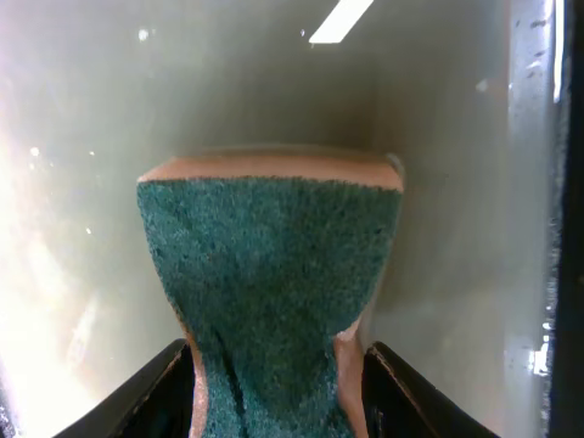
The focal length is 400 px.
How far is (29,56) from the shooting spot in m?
0.094

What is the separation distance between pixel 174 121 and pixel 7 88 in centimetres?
4.4

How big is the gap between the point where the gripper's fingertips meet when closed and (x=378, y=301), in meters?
0.034

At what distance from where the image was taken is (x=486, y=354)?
0.373 feet

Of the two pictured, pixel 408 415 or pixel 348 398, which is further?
pixel 348 398

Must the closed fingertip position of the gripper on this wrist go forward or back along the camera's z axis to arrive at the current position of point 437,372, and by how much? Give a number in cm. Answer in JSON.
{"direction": "forward", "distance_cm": 2.2}

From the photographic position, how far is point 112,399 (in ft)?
0.209

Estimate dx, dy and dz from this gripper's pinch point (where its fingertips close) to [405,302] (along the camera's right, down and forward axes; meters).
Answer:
(0.035, -0.011, 0.015)

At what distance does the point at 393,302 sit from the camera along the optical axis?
11.0 centimetres

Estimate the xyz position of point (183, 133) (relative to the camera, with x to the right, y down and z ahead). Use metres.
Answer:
(-0.028, -0.022, 0.099)

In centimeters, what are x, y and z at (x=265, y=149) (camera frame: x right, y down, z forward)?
(-0.7, -1.8, 9.9)

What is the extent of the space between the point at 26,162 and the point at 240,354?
7.7 cm

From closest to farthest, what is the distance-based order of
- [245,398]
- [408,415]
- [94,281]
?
[408,415], [245,398], [94,281]

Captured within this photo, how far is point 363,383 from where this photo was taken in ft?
0.305

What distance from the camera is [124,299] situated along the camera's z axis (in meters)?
0.114

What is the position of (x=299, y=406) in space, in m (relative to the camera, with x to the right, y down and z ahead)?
(0.002, 0.042, 0.088)

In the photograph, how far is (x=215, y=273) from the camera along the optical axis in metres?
0.079

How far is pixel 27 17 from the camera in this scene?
0.302 feet

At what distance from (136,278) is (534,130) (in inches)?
4.34

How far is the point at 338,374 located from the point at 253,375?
0.019 m

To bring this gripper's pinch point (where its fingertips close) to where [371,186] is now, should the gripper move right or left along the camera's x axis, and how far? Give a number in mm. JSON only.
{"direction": "right", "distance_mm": 19}

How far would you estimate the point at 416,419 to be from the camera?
0.062 m

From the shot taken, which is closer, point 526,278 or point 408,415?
point 408,415

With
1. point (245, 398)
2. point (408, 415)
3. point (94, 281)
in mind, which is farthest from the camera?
point (94, 281)

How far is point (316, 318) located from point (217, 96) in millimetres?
58

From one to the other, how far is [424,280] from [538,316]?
33 mm

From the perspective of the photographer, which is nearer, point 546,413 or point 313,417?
point 313,417
